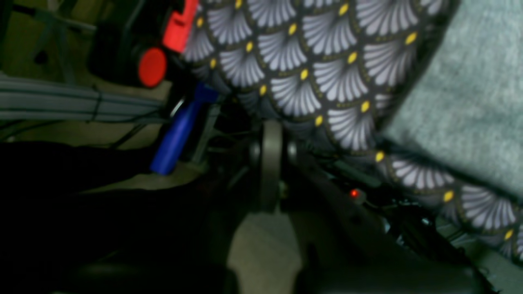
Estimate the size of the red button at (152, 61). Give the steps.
Actual size ≈ 2.3 cm
Edges: (152, 47), (152, 87)
Size in the image = 87 − 47 = 40 px
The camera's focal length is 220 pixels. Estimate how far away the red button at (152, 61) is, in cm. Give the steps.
Distance = focal length × actual size ÷ size in the image = 220 × 2.3 ÷ 40 = 12.6 cm
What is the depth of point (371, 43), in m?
0.123
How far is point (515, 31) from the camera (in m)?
0.105
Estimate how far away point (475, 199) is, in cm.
11.5
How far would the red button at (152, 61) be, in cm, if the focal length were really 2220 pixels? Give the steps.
Distance = focal length × actual size ÷ size in the image = 2220 × 2.3 ÷ 40 = 127.7 cm
